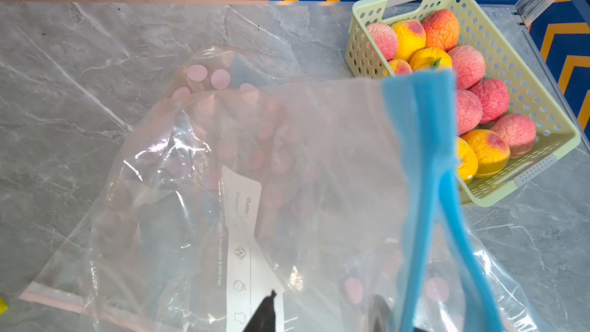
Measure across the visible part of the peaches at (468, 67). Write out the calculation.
True size: about 6.0 cm
Edge pixels: (462, 45), (474, 84)
Size in pixels = sqrt((474 - 462)^2 + (84 - 45)^2) = 41 px
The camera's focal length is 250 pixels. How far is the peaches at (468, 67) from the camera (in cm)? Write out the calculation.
Distance from the camera = focal length * true size / size in pixels = 250 * 6.0 / 41 = 36.6 cm
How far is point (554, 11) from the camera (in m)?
0.541
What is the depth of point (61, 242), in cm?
26.0
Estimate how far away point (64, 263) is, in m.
0.255
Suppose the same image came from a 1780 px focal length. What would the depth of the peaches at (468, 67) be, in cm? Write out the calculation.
Distance from the camera = focal length * true size / size in pixels = 1780 * 6.0 / 41 = 260.5 cm
